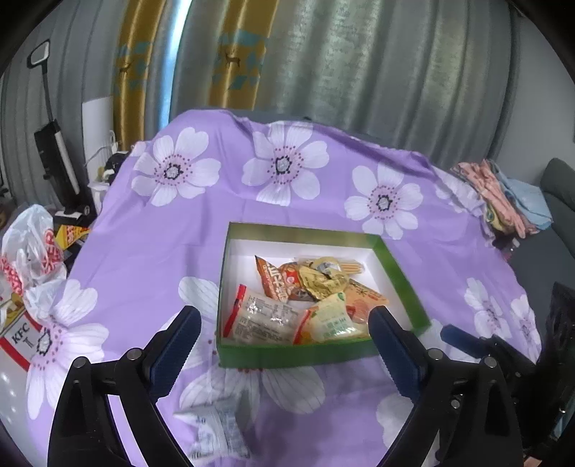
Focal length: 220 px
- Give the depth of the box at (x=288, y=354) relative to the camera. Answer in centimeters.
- Around 20.6 centimeters
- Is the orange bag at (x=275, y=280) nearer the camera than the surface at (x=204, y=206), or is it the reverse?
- The orange bag at (x=275, y=280)
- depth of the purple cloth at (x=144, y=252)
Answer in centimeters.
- Around 32.1 centimeters
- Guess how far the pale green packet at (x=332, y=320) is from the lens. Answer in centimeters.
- Around 25.4 centimeters
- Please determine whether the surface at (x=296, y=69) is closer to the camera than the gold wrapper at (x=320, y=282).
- No
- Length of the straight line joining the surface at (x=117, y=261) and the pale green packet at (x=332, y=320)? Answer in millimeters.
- Around 344 millimeters
